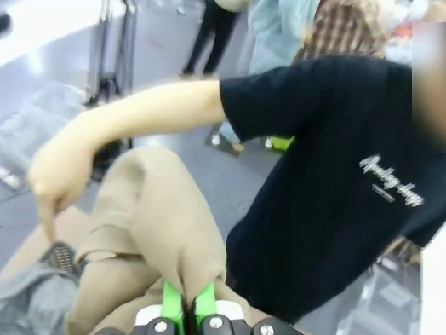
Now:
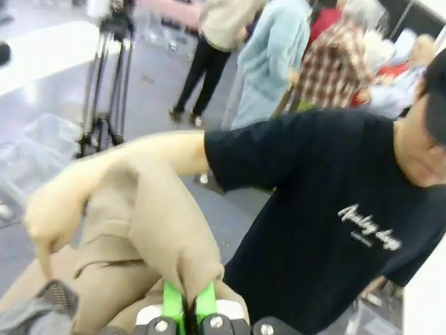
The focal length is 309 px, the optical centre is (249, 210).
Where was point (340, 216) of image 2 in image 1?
[361, 166]
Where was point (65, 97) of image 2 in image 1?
[72, 65]
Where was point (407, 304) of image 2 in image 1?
[425, 268]
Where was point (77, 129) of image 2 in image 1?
[84, 94]
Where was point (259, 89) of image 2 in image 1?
[271, 47]
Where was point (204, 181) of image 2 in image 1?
[216, 142]
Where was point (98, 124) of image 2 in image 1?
[105, 85]
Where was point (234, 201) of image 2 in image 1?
[247, 163]
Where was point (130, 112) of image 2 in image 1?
[139, 76]
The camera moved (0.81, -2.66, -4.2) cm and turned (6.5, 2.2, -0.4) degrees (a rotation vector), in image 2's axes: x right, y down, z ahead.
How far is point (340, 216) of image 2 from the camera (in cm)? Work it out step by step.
Match in image 1: (361, 166)
Lens distortion: too large to triangulate
Depth ~ 53.0 cm
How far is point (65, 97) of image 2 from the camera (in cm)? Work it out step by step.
Match in image 1: (72, 65)
Lens distortion: too large to triangulate
Depth ~ 246.8 cm
